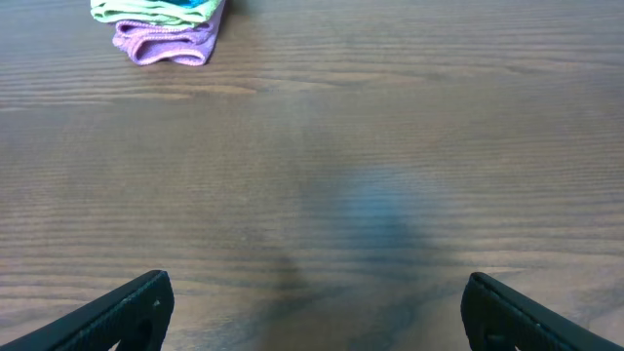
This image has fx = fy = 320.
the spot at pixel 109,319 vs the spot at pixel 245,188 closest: spot at pixel 109,319
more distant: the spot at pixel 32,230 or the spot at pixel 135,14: spot at pixel 135,14
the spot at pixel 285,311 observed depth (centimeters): 18.6
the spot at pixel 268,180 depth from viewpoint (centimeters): 23.8
